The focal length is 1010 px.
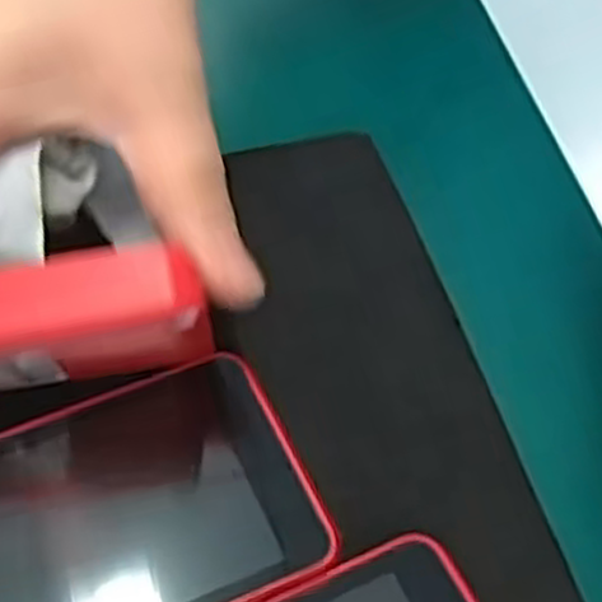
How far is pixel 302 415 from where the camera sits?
10.78 inches

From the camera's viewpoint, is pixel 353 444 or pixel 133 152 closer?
pixel 133 152

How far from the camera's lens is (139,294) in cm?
21.3

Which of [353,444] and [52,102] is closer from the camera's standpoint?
[52,102]

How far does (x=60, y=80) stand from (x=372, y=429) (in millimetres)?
122

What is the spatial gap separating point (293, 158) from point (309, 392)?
0.263ft

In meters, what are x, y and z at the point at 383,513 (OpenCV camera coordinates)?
(0.021, 0.054, 0.264)

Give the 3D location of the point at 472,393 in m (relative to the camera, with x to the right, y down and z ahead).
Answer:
(0.045, 0.024, 0.275)

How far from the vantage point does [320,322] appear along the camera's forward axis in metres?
0.282

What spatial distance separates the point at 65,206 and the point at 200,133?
0.044m

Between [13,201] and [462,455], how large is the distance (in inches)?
5.18

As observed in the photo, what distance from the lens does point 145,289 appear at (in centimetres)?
21.3

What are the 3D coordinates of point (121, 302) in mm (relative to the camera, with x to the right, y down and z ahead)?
(-38, 0, 212)

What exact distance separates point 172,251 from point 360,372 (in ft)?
0.275

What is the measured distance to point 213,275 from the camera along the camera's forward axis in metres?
0.221

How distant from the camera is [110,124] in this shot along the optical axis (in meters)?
0.225

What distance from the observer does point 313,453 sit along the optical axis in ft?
0.886

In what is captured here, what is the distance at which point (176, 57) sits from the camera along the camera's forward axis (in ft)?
0.750

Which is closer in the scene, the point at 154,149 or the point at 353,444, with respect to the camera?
the point at 154,149

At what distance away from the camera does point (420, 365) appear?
0.278 meters

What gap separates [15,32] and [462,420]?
0.149m
